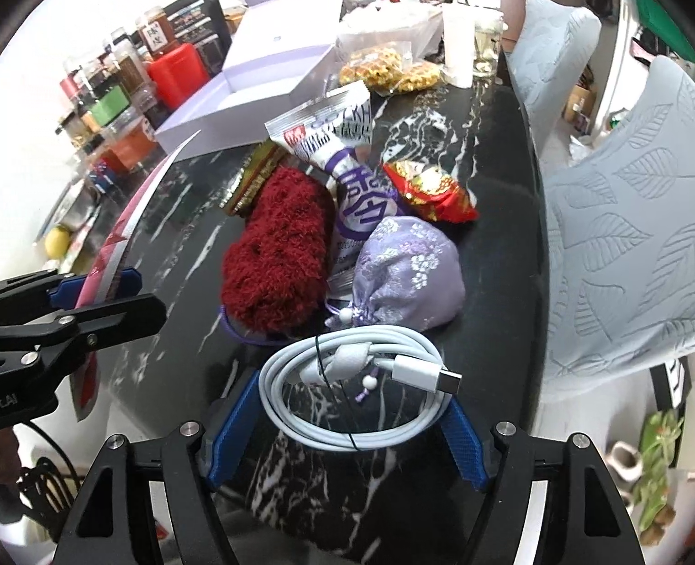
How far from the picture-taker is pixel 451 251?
5.37 inches

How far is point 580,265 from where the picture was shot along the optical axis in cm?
31.8

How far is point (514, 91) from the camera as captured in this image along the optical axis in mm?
295

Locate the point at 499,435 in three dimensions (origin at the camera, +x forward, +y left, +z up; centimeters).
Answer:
(6.5, -4.5, -4.5)

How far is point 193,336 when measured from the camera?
186 millimetres

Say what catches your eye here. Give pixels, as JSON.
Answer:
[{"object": "white cable coil", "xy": [355, 394]}]

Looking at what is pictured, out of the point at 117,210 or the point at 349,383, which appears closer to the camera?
the point at 349,383

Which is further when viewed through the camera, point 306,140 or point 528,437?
point 306,140

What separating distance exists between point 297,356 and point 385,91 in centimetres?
34.0

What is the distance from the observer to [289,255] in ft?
0.456

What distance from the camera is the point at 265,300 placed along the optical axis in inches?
5.28

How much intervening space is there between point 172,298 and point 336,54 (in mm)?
411

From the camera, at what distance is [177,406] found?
16.1cm

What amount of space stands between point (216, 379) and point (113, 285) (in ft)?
0.338

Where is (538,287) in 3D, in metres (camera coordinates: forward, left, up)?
(0.161, -0.131, -0.002)

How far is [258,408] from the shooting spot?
99 mm

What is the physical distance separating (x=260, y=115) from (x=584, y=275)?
0.475 m

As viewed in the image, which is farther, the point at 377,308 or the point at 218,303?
the point at 218,303
